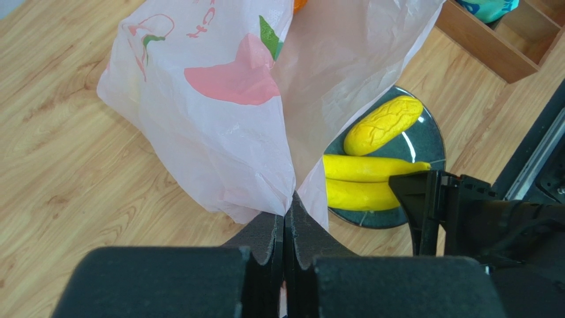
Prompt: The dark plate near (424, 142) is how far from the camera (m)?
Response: ~0.423 m

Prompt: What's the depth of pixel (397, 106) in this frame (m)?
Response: ~0.386 m

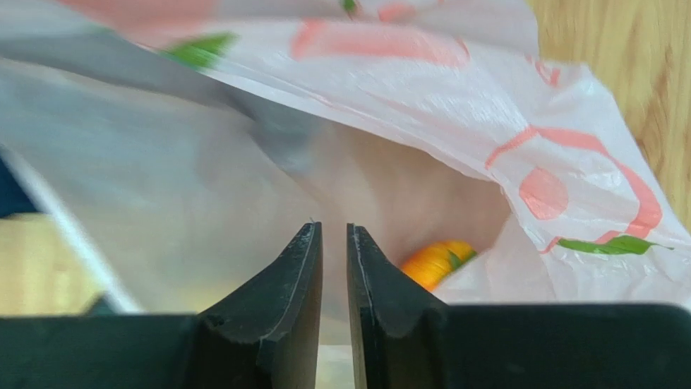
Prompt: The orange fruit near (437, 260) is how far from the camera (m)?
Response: ~0.341 m

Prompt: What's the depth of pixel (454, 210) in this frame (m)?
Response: ~0.372 m

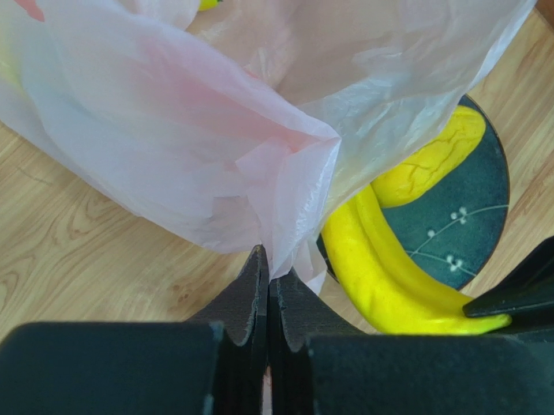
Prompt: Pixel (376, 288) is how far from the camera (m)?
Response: ~0.252 m

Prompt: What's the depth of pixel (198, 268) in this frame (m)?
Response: ~0.323 m

